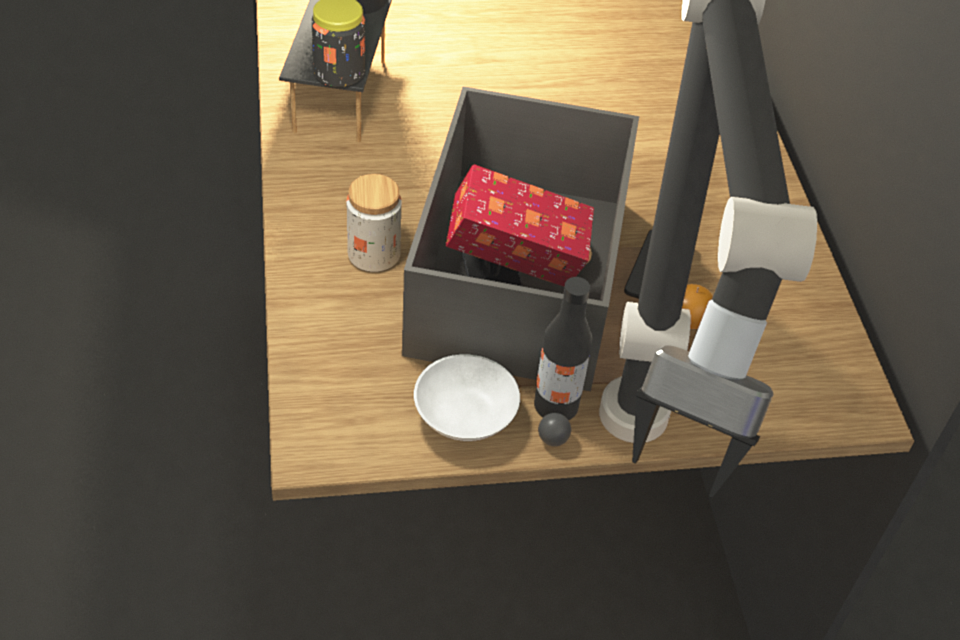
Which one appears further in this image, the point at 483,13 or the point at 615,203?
the point at 483,13

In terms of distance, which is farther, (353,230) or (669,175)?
(353,230)

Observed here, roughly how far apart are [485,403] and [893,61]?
725 millimetres

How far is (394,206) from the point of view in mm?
1727

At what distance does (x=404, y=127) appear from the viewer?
2.020 metres

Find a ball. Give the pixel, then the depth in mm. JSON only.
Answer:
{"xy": [554, 429], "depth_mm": 1592}

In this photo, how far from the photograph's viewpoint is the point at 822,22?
6.343 ft

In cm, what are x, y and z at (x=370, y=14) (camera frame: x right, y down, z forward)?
(-17.5, -48.7, 200.4)

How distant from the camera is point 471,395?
1.660 metres

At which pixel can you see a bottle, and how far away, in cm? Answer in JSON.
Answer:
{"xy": [565, 354], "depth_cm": 154.4}

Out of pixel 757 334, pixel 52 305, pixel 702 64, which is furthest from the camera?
pixel 52 305

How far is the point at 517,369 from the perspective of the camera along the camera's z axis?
1680mm

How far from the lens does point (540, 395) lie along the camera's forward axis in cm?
162.7

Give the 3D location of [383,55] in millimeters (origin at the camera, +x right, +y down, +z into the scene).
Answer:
(-162, -445, 2113)

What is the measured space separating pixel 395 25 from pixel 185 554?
1102 millimetres

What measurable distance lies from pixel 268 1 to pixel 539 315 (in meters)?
0.953

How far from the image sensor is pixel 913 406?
1.714m

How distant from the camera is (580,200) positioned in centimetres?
192.8

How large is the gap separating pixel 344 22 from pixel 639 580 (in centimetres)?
128.3
